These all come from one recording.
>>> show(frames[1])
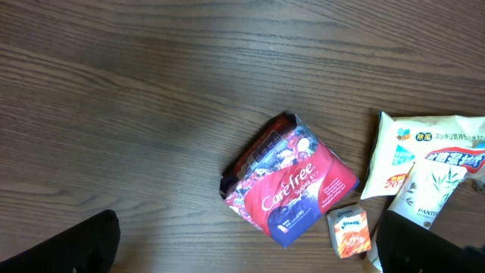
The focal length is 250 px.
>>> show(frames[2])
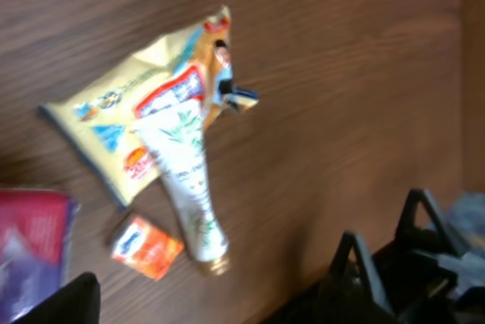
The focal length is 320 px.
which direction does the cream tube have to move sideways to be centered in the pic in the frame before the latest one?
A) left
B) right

A)

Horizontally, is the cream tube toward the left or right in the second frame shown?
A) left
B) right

A)

